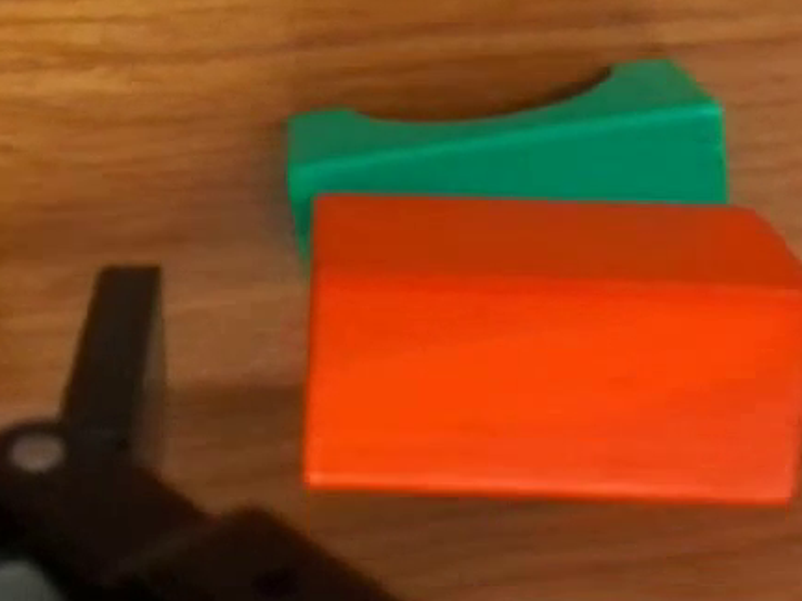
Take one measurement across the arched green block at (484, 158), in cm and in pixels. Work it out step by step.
Actual size ≈ 6.0 cm
Edge pixels: (287, 186), (723, 125)
Apparent size = sqrt((723 - 287)^2 + (186 - 125)^2) = 440 px
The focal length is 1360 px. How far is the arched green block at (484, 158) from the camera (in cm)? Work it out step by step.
Depth = focal length * actual size / apparent size = 1360 * 6.0 / 440 = 18.5 cm
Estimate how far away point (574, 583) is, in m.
0.236
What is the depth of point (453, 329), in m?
0.160
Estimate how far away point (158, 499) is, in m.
0.106
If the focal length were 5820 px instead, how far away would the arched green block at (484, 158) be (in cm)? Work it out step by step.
Depth = focal length * actual size / apparent size = 5820 * 6.0 / 440 = 79.4 cm
